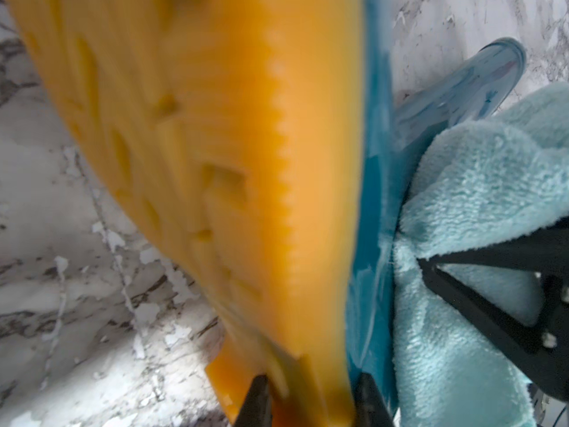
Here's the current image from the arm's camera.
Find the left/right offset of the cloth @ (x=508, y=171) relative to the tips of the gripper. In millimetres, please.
74 millimetres to the right.
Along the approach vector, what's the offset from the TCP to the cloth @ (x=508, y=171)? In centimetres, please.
4.0 centimetres.
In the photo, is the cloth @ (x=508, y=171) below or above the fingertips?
Above.
